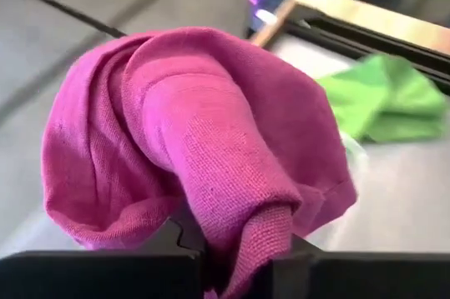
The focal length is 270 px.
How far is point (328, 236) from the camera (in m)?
0.331
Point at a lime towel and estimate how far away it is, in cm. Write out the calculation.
Position in the image: (389, 104)
Endpoints: (367, 57), (404, 140)
Size in the image = sqrt((404 - 367)^2 + (140 - 57)^2) = 91 px
Physical size: about 13.5 cm
Depth = focal length * physical size / size in the image = 270 * 13.5 / 91 = 40.1 cm
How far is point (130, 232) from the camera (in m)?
0.114
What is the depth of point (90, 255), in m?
0.034
